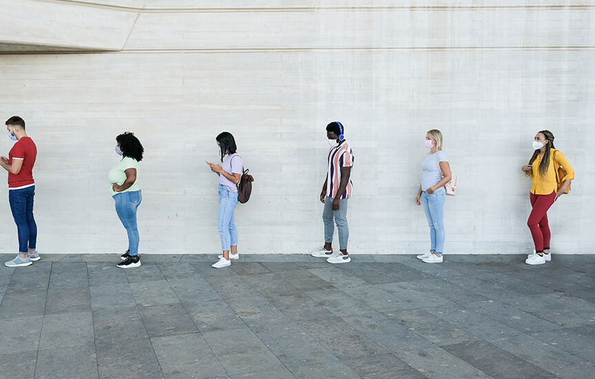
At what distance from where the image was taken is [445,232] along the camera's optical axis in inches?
319

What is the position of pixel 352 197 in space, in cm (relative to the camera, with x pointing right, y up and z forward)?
(81, -12, 811)

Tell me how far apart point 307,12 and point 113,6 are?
2.68m

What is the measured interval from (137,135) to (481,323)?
17.3ft

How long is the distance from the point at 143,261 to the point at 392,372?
4579 millimetres

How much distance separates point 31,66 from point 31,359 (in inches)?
195

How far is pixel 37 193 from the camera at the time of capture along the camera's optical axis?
7948mm

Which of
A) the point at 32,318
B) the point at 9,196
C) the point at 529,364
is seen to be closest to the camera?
the point at 529,364

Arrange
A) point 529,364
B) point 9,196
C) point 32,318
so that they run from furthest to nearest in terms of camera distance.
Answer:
point 9,196 > point 32,318 > point 529,364

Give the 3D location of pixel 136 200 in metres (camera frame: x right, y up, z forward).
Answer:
(-2.11, -0.15, 7.17)

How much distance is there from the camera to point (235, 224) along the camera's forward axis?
8.01 metres

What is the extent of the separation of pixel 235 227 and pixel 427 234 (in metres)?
2.87

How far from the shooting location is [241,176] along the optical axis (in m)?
7.22

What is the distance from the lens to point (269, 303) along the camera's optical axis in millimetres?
5772

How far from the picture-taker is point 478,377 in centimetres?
400

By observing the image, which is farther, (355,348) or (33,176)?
(33,176)

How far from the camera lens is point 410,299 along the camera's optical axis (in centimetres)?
592

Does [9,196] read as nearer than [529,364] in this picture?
No

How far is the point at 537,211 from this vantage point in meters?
7.53

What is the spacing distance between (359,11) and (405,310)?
4.40 metres

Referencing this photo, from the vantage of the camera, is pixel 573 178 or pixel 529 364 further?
pixel 573 178

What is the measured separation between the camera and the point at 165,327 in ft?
16.5

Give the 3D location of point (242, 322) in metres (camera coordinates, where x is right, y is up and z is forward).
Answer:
(-0.51, -1.25, 5.17)
